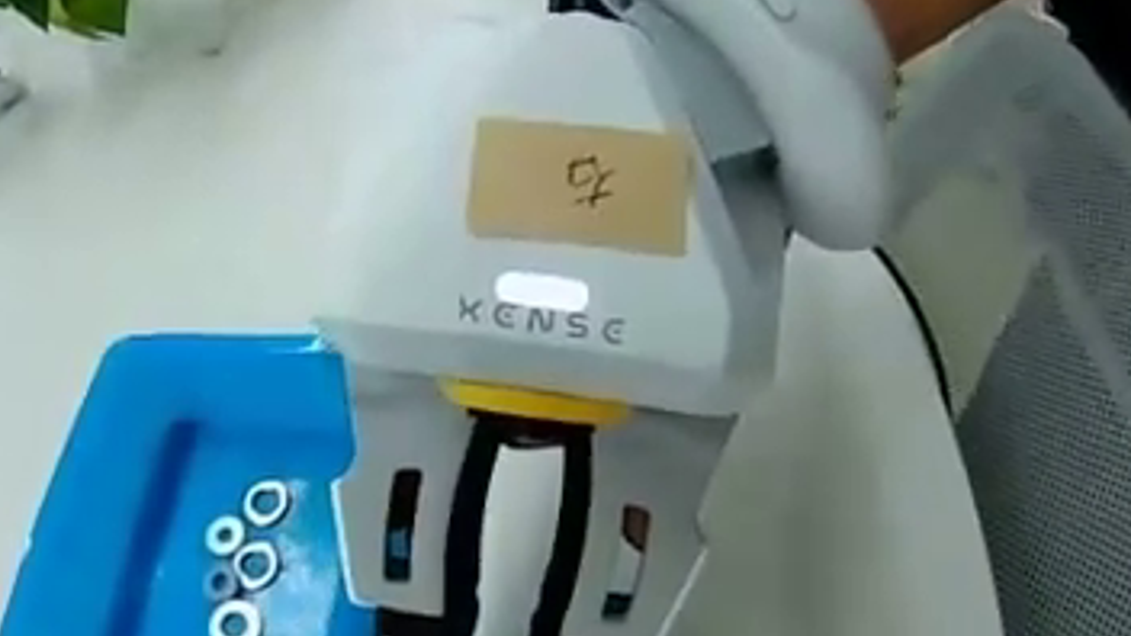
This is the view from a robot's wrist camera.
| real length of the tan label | 0.025 metres |
